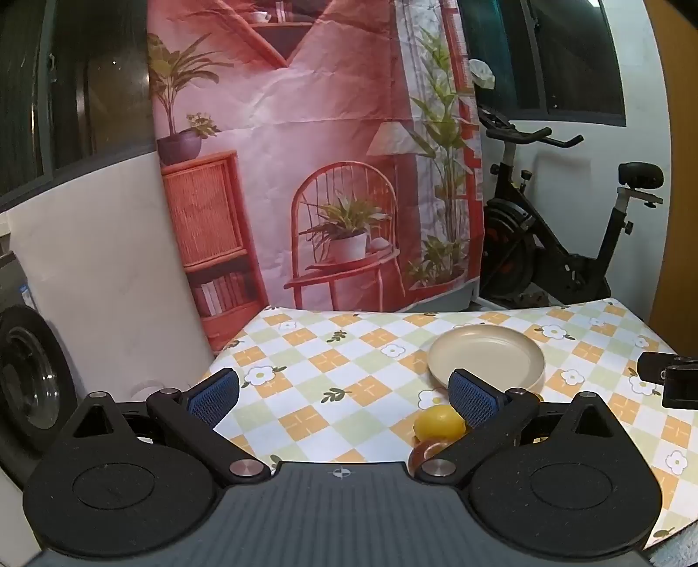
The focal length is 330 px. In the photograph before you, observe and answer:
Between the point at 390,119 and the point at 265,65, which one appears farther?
the point at 390,119

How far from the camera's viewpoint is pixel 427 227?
1.25 meters

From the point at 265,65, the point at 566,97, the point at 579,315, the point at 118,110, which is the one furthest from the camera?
the point at 566,97

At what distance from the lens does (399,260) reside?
4.023ft

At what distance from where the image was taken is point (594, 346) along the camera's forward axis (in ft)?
1.54

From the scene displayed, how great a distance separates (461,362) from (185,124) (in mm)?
864

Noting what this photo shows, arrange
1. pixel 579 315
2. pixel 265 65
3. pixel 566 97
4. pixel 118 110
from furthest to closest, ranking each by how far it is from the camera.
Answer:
pixel 566 97 → pixel 118 110 → pixel 265 65 → pixel 579 315

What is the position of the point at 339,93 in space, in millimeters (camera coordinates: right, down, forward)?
(-10, -641, 896)

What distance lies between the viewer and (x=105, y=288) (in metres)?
0.98

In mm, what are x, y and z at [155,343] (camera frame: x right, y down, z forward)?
(-744, 190, 1136)

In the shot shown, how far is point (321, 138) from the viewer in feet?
3.03

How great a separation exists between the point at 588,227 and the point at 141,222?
1.92m

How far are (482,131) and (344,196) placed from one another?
854mm

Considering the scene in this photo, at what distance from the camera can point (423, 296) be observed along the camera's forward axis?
1350mm

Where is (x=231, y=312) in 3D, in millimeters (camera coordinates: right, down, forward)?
(-334, 52, 950)

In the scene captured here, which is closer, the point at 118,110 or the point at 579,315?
the point at 579,315

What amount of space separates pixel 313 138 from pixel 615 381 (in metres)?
0.97

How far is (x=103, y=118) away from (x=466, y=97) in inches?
58.89

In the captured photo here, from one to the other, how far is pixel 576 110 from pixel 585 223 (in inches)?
23.25

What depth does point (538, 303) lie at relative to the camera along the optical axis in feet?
4.81

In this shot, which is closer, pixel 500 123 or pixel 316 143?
pixel 316 143

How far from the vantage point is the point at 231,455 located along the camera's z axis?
6.4 cm

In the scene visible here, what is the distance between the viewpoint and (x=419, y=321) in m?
0.66
